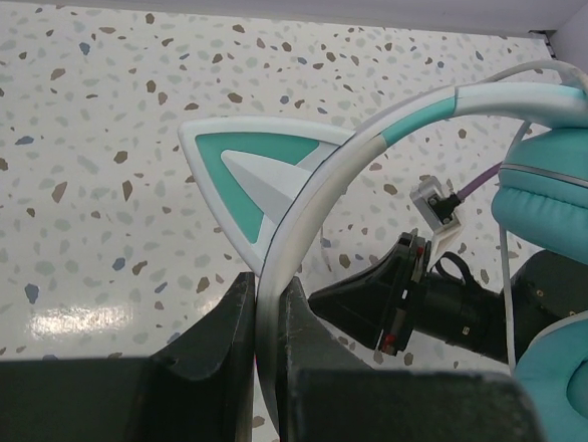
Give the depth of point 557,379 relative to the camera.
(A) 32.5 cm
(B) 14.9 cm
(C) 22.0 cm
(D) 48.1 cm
(B)

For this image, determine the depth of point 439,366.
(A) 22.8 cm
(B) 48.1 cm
(B)

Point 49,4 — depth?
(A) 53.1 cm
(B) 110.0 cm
(A)

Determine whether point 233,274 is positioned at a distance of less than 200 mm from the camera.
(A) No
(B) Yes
(A)

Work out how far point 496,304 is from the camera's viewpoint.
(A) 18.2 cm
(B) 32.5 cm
(B)

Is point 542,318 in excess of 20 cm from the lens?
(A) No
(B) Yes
(B)

